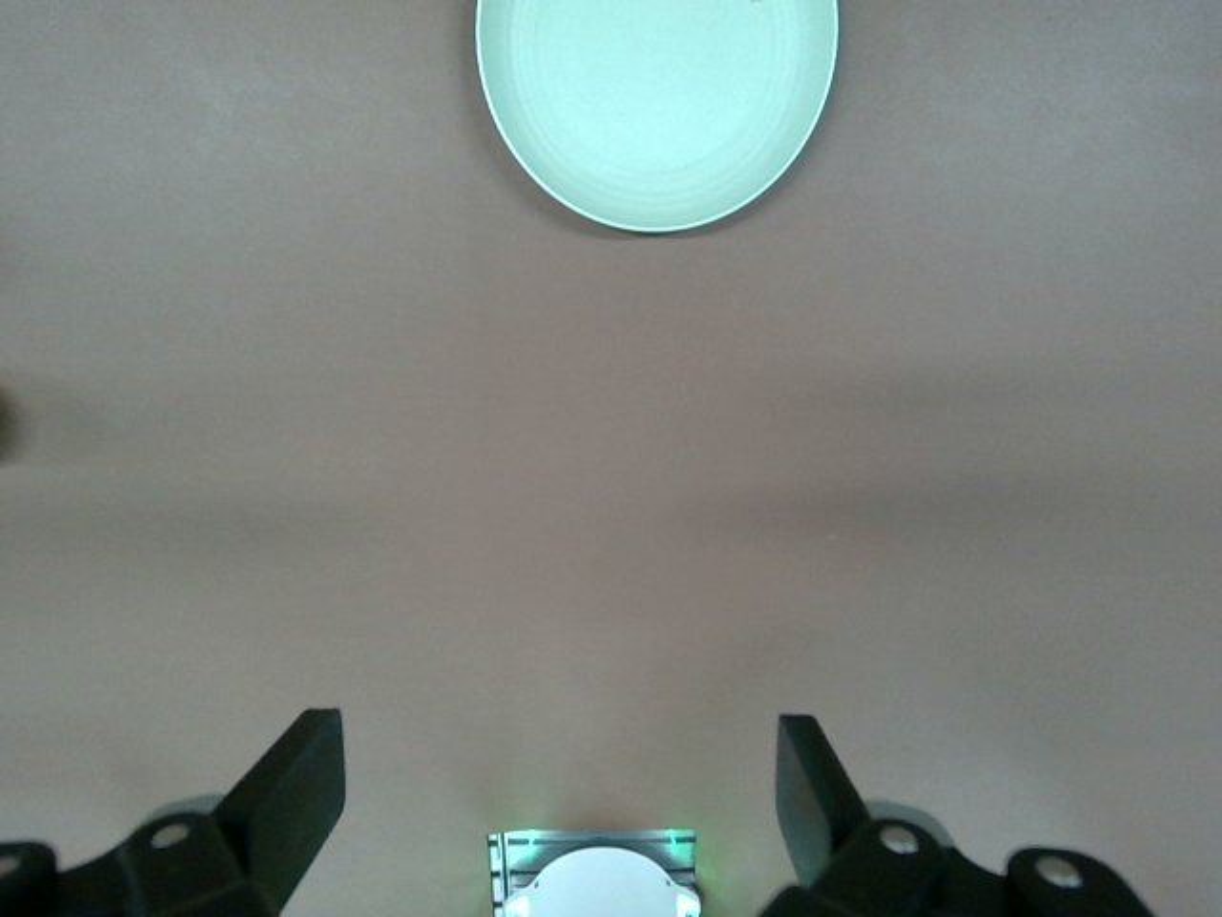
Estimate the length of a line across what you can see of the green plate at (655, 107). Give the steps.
Actual size ≈ 20.9 cm
Edges: (491, 117), (820, 117)
Apparent size = 820 − 491 = 329 px
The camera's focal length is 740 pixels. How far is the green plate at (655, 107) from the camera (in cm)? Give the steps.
Distance = focal length × actual size / apparent size = 740 × 20.9 / 329 = 47.0 cm
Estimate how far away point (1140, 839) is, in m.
0.694
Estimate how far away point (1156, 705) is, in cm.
64.5
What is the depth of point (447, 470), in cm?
56.8
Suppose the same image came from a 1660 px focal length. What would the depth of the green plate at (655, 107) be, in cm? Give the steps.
Distance = focal length × actual size / apparent size = 1660 × 20.9 / 329 = 105.5 cm
